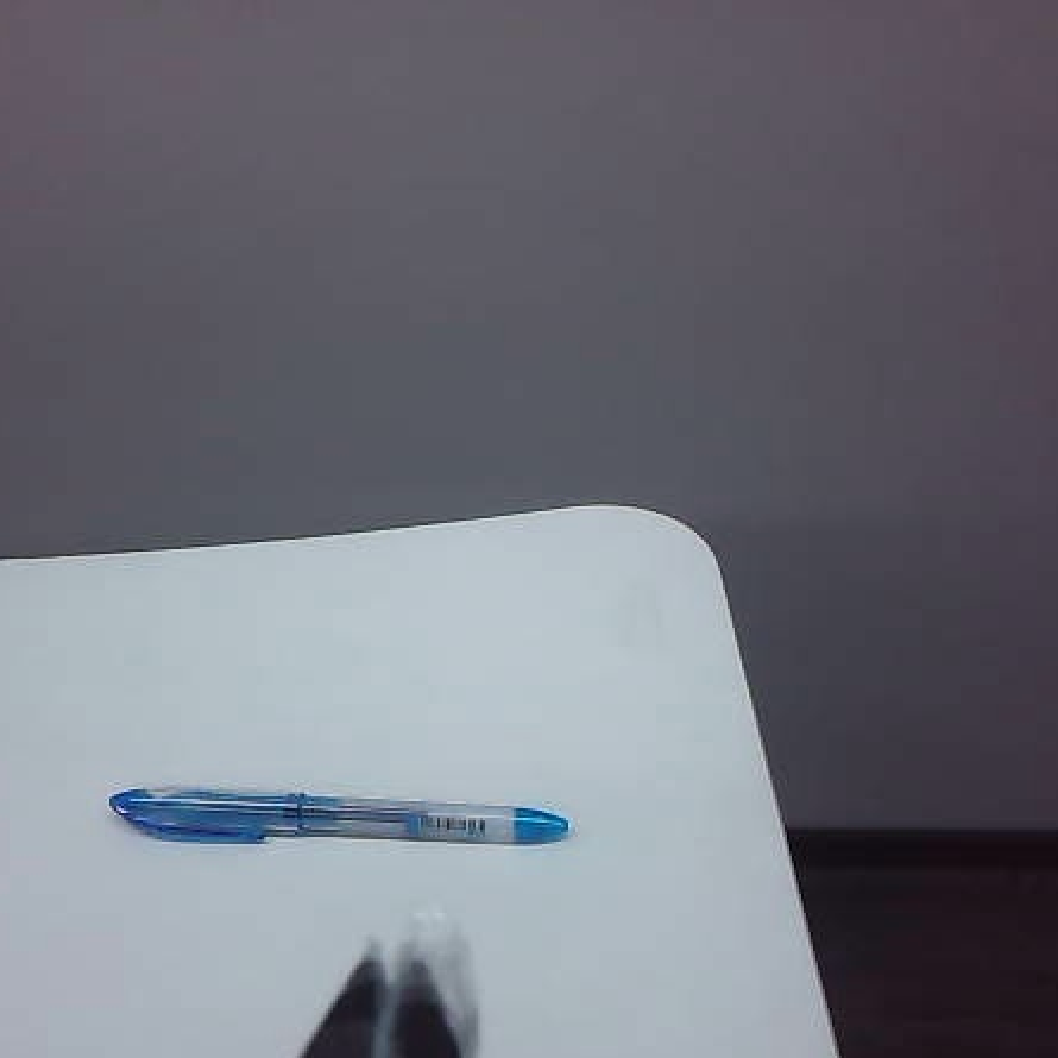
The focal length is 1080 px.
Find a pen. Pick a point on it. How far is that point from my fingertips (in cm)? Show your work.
Where the fingertips would meet: at (378, 988), depth ≈ 9.6 cm
Pen: at (341, 821), depth ≈ 35.6 cm
Forward = object depth − fingertip depth = 35.6 − 9.6 = 26.0 cm
Right of the fingertips ≈ -3.7 cm
Down from the fingertips ≈ 4.7 cm
Straight-line distance = √(forward² + right² + down²) = √(26.0² + (-3.7)² + 4.7²) = 26.7 cm
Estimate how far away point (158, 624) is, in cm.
44.6
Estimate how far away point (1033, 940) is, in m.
1.16
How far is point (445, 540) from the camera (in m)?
0.48
